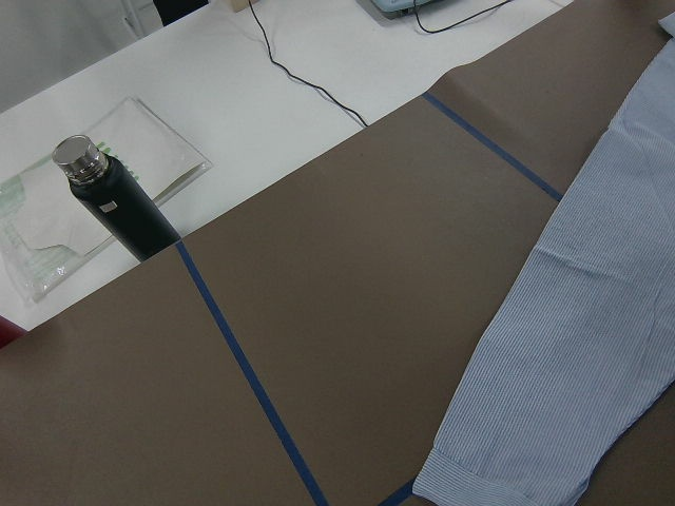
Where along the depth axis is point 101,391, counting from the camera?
Approximately 0.544 m
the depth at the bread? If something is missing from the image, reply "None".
None
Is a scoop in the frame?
No
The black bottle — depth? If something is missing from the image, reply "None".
Approximately 0.612 m
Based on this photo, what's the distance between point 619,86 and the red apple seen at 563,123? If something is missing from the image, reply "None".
None
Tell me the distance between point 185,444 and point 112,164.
Approximately 0.349 m
